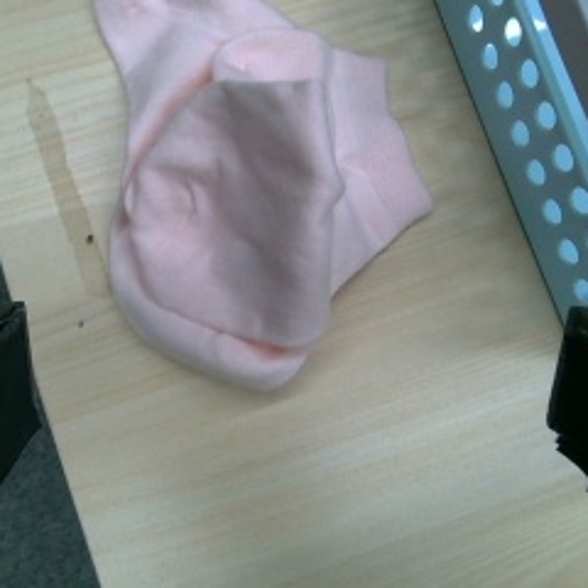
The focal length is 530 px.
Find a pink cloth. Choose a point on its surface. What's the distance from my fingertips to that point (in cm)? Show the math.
Where the fingertips would meet: at (287, 329), depth ≈ 11.4 cm
Pink cloth: at (273, 184), depth ≈ 17.5 cm
Forward = object depth - fingertip depth = 17.5 - 11.4 = 6.1 cm
Right of the fingertips ≈ 0.0 cm
Down from the fingertips ≈ -4.4 cm
Straight-line distance = √(forward² + right² + down²) = √(6.1² + 0.0² + (-4.4)²) = 7.5 cm
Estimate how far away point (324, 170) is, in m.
0.167
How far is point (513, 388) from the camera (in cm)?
20.5
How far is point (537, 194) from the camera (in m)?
0.191
